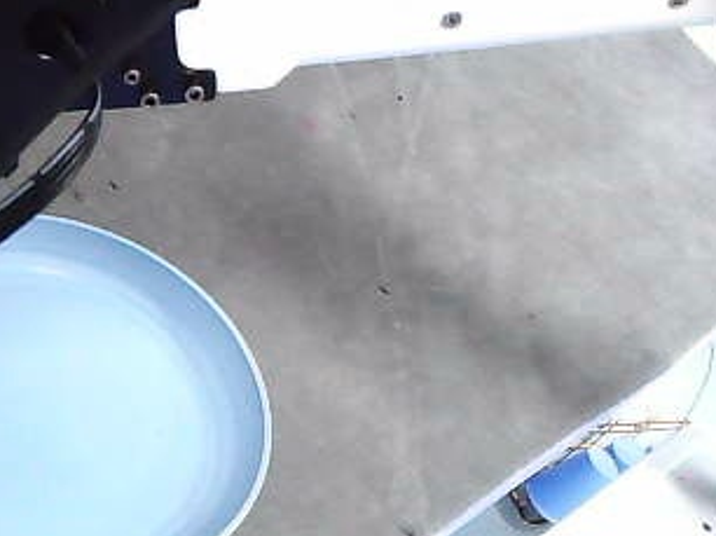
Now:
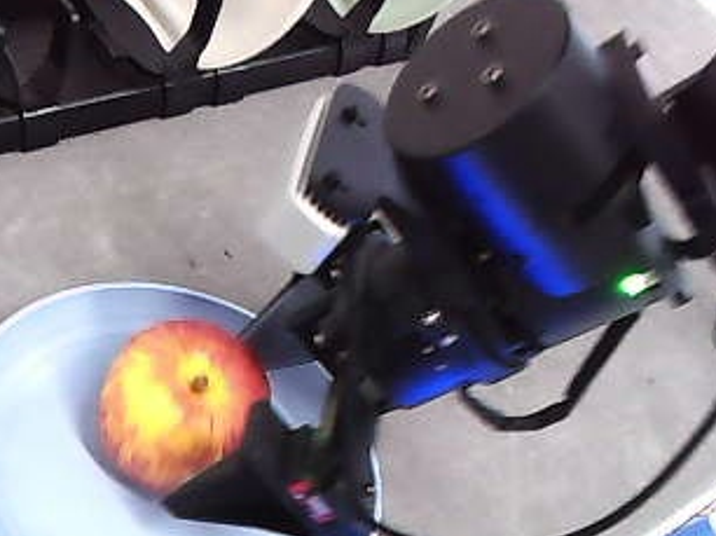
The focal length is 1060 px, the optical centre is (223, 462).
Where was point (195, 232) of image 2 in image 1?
hidden
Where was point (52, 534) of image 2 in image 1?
out of view
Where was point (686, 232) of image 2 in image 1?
moved
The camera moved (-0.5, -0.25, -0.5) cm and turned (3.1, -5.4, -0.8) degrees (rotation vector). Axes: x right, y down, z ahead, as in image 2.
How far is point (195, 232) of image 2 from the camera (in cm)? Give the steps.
In image 1: hidden, so can't triangulate
Depth by eye ≈ 59.2 cm
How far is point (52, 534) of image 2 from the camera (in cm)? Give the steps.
In image 1: out of view, so can't triangulate
Depth by eye ≈ 45.5 cm
